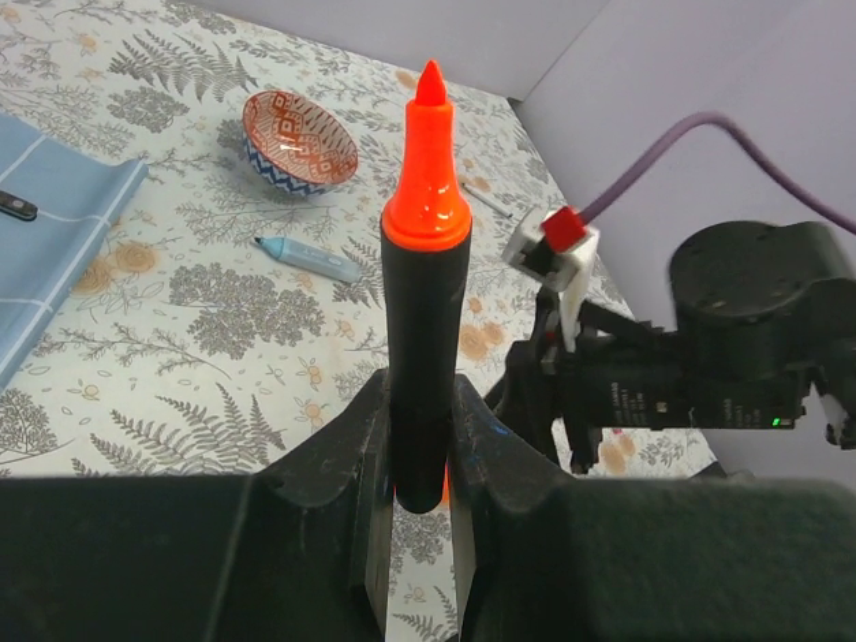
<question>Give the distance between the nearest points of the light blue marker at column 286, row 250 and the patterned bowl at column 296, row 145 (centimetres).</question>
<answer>4.2</answer>
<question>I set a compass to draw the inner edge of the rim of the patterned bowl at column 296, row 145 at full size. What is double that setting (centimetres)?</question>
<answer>11.0</answer>
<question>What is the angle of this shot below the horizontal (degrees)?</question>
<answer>42</answer>
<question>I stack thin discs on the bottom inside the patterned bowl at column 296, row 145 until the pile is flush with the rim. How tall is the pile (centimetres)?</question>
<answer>4.3</answer>
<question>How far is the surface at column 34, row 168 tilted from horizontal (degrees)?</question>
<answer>0</answer>
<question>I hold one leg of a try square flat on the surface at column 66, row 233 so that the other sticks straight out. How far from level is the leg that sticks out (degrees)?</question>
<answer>59</answer>
